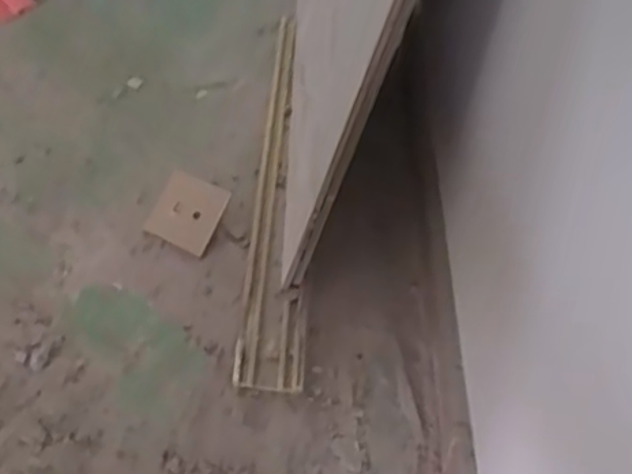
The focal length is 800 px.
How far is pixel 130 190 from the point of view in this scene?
3.423 feet

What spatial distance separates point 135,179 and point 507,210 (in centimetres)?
56.2

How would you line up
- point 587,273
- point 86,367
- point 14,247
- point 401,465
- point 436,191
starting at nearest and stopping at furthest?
1. point 401,465
2. point 86,367
3. point 14,247
4. point 587,273
5. point 436,191

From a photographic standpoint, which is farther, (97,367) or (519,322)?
(519,322)

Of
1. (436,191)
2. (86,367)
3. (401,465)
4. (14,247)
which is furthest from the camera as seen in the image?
(436,191)

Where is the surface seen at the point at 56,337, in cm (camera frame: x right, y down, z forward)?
(-29.5, 11.4, 90.8)

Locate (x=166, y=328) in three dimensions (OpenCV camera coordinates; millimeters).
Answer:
(-172, 106, 922)

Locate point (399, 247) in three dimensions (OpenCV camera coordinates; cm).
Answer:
(16.0, 2.0, 153.9)

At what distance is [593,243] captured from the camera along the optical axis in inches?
45.66

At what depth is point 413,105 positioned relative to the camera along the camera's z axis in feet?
4.16

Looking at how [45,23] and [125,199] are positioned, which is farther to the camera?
[45,23]

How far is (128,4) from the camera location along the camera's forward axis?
1.51 metres

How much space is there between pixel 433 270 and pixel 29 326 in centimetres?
80.5

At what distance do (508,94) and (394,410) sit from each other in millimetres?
405

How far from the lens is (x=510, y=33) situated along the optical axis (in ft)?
2.62

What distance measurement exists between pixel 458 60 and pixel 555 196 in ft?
0.79

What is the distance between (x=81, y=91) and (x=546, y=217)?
72.7 cm

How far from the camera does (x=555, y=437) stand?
1435mm

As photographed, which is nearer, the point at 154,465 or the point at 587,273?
the point at 154,465

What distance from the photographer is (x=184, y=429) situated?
2.677ft

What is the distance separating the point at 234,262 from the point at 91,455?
11.63 inches

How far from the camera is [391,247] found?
5.108 feet

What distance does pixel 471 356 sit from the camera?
157.1 centimetres
